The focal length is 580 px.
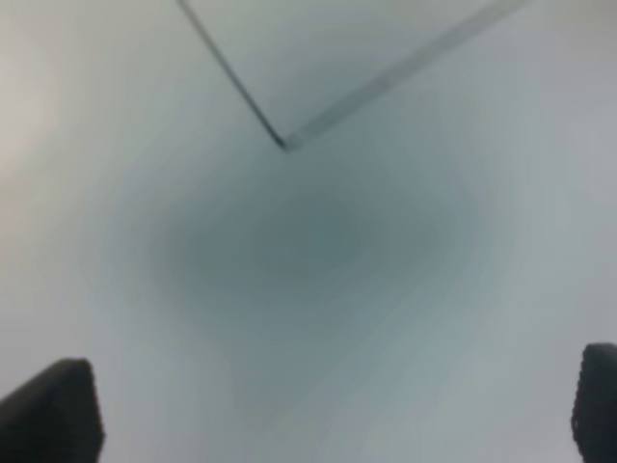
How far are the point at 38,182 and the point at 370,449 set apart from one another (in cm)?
23.3

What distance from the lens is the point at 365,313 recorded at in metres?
0.323

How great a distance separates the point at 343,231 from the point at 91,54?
14.6 cm

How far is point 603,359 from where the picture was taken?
10.8 cm

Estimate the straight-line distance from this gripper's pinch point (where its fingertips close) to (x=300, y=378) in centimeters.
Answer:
20.5

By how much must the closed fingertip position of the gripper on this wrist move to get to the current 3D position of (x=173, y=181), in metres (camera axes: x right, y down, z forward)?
(-0.067, -0.056, 0.153)

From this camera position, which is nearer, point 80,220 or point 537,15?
point 80,220

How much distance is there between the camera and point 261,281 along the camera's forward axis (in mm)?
299

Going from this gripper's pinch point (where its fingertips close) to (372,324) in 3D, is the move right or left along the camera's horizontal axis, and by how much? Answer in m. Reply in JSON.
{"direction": "right", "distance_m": 0.033}

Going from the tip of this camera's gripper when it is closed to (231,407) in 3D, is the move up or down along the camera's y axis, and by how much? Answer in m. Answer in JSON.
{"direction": "down", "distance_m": 0.061}

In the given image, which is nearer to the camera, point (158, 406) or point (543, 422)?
point (158, 406)

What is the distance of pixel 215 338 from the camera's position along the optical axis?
0.298m

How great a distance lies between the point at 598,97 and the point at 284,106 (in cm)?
18.9

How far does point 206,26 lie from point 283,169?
7.4 centimetres

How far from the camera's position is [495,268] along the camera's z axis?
0.344 metres

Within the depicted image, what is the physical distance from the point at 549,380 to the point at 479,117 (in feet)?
0.590

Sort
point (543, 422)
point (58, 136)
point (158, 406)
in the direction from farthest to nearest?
point (543, 422) > point (158, 406) > point (58, 136)

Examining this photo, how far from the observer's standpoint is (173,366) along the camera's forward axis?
29.3 centimetres

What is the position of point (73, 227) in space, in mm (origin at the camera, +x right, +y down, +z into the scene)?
(-105, -4, 264)

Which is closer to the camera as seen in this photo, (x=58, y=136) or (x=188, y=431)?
(x=58, y=136)

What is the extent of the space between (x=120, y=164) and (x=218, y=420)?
0.466 feet

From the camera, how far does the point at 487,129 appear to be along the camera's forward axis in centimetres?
32.1

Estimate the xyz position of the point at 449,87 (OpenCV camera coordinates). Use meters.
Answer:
(0.075, -0.078, 0.308)

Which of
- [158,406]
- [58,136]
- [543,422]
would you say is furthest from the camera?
[543,422]

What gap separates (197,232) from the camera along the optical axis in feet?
0.926

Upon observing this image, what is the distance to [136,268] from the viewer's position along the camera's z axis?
27.7 cm

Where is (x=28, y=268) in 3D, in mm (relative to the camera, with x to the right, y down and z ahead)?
(-124, 15, 261)
